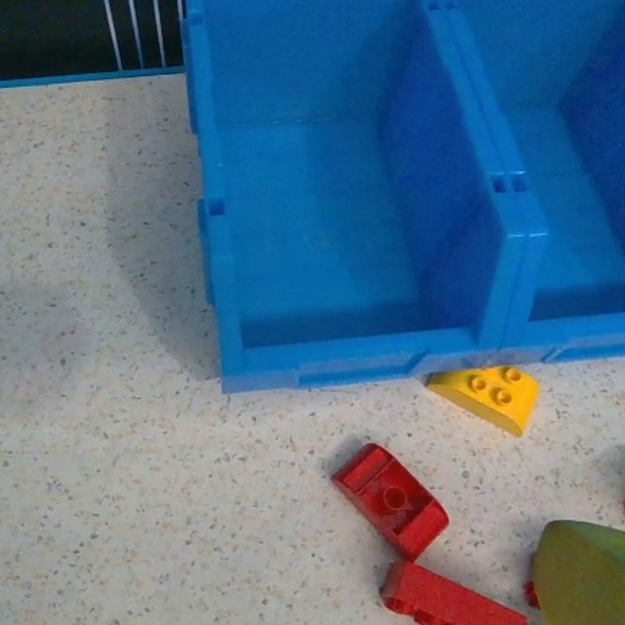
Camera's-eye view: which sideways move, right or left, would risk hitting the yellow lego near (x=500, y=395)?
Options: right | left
right

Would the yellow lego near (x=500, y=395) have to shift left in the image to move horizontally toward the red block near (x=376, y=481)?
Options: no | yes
yes

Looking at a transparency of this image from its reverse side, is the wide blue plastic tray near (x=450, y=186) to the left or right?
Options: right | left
left

